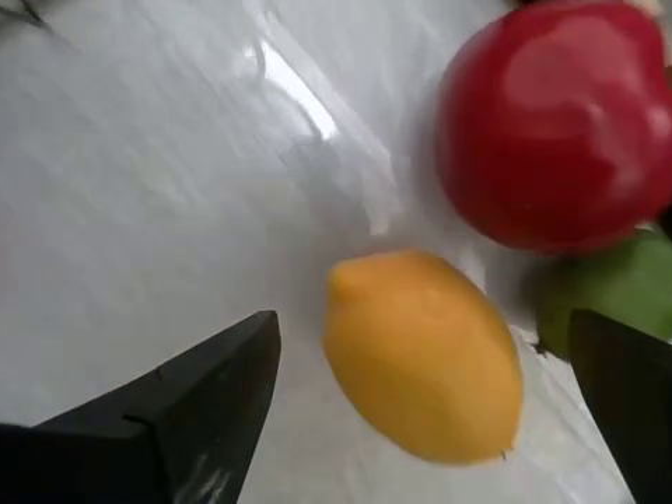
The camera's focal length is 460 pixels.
Relative to the point at (x=157, y=377), how far back does the yellow lemon seen at (x=422, y=356) sit?
Options: 10 cm | 5 cm
Answer: 5 cm
Relative to the red fruit seen at (x=560, y=125), how far back does the table seen at (x=139, y=210) sit?
Options: 44 cm | 21 cm | 5 cm | 10 cm
Answer: 5 cm
Between the point at (x=331, y=186) and the table seen at (x=139, y=210), what's the distance?
Options: 24 cm | 45 cm | 12 cm | 7 cm
Answer: 7 cm
Is the point at (x=623, y=352) nearer to the point the photo was taken from than the point at (x=81, y=234)?
Options: Yes | No
Answer: Yes
What is the depth value of the point at (x=143, y=212)?
Options: 7 cm | 35 cm | 16 cm
Answer: 16 cm
How far is the point at (x=210, y=48) from me, looking through this camera?
Options: 16 cm | 57 cm | 110 cm | 30 cm
Answer: 16 cm
How far from the camera would you say the point at (x=331, y=186) is?
Options: 12 cm | 33 cm | 17 cm | 23 cm
Answer: 17 cm
The point at (x=157, y=377) to the red fruit seen at (x=560, y=125), how far?
Options: 11 cm | 6 cm
Answer: 11 cm
